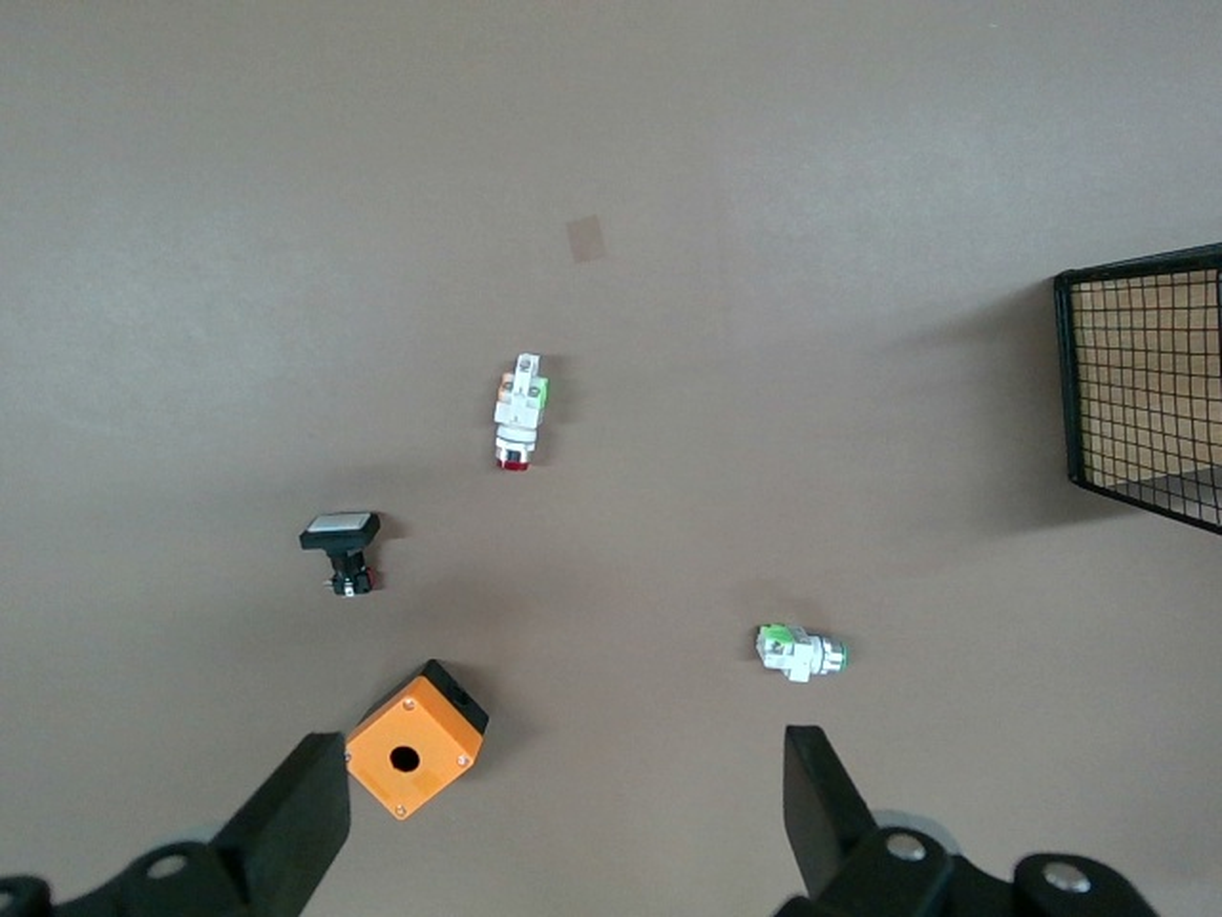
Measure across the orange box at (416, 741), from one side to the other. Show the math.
Physical span ≈ 7.6 cm
Edges: (381, 704), (453, 780)
Apparent span = sqrt((453 - 381)^2 + (780 - 704)^2) = 105 px
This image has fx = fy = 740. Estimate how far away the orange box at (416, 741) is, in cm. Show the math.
Distance = focal length * physical span / apparent span = 740 * 7.6 / 105 = 53.6 cm
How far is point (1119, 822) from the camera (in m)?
0.605
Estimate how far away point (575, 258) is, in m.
0.526
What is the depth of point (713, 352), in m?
0.538
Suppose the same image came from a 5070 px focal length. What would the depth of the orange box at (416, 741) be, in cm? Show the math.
Distance = focal length * physical span / apparent span = 5070 * 7.6 / 105 = 367.0 cm
